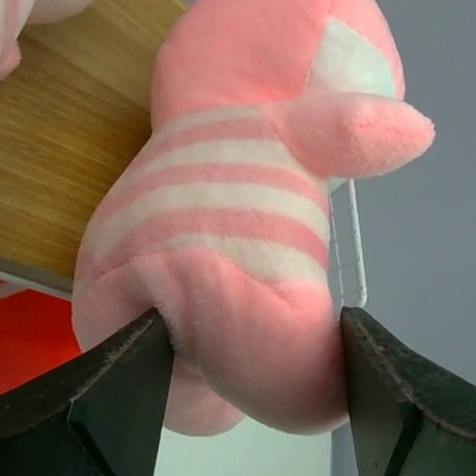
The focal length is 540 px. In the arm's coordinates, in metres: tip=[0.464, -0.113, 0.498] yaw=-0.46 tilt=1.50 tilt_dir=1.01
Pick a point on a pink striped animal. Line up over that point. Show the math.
Pink striped animal: at (234, 196)
Going straight down, the gripper lands at: (256, 316)
Offset right in the image ≈ -0.026 m
Offset up in the image ≈ 0.018 m
Image right, in the arm's axes = (cos(yaw), sin(yaw)) = (cos(-0.46), sin(-0.46)) = (0.896, -0.444)
Image up, in the arm's axes = (-sin(yaw), cos(yaw)) = (0.444, 0.896)
Move = offset right × image right + offset up × image up = -0.026 × (0.896, -0.444) + 0.018 × (0.444, 0.896) = (-0.015, 0.028) m
Target = tip + move = (0.464, -0.113) + (-0.015, 0.028) = (0.449, -0.085) m
Distance to move = √((-0.015)² + 0.028²) = 0.032 m
Lined up before moving (within 0.02 m)? 0.032 ≥ 0.02, so no
